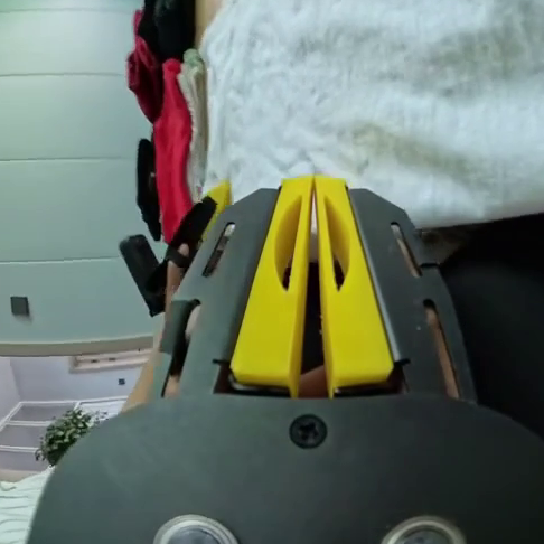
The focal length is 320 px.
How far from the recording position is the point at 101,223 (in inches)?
78.90

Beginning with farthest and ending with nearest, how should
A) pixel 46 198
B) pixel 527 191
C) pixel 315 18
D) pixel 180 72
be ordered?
pixel 46 198 > pixel 180 72 > pixel 315 18 > pixel 527 191

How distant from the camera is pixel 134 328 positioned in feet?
7.059

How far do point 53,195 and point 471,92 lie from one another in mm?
2394

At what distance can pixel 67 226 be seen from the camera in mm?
1917

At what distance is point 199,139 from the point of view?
2.283ft

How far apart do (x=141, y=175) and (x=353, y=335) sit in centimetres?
115.8

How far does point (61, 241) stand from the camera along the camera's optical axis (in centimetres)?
190.4

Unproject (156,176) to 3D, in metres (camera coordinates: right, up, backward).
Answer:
(-0.402, 0.307, -1.007)

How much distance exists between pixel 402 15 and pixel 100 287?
2292 millimetres

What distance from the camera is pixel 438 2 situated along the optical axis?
0.393ft

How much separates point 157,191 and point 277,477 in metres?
1.106

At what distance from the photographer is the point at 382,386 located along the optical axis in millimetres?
66

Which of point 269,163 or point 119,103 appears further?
point 119,103

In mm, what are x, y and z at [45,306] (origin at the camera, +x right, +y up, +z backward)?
(-1548, -310, -1897)

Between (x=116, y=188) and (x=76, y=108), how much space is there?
0.679 metres

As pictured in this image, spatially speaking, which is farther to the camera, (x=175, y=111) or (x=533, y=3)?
(x=175, y=111)

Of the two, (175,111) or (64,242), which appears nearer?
(175,111)

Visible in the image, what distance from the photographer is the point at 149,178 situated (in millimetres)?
1047

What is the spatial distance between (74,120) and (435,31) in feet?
8.069

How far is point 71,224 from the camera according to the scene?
192.2 cm

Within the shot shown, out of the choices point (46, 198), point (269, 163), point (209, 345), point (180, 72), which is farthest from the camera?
point (46, 198)

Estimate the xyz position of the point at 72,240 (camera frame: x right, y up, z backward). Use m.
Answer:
(-1.364, 0.149, -1.937)
